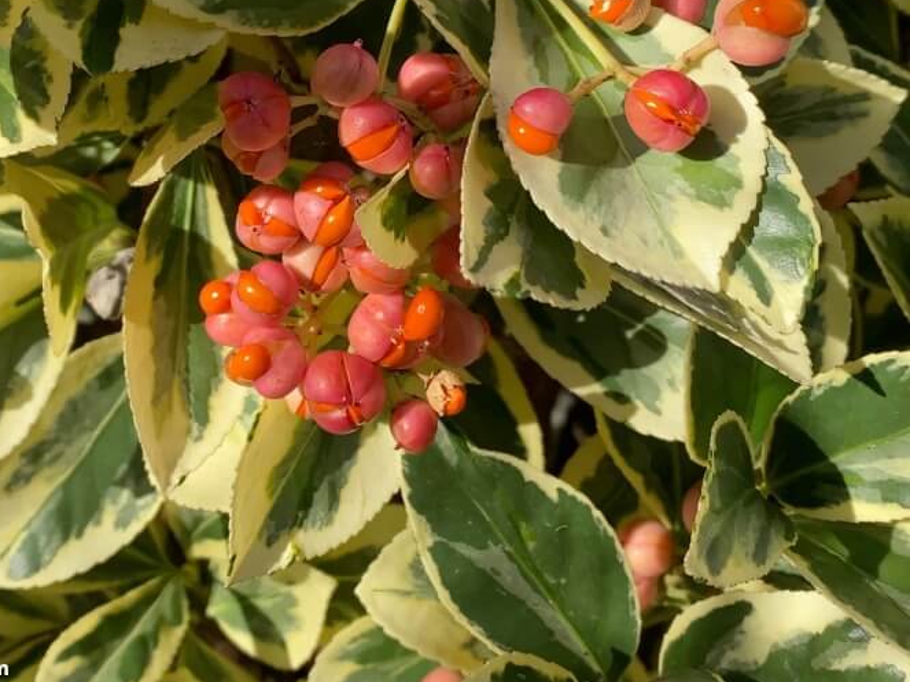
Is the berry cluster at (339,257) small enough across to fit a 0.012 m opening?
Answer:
nope
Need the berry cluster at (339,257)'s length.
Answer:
0.04 m
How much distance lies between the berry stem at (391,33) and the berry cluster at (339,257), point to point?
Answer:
0.02 m
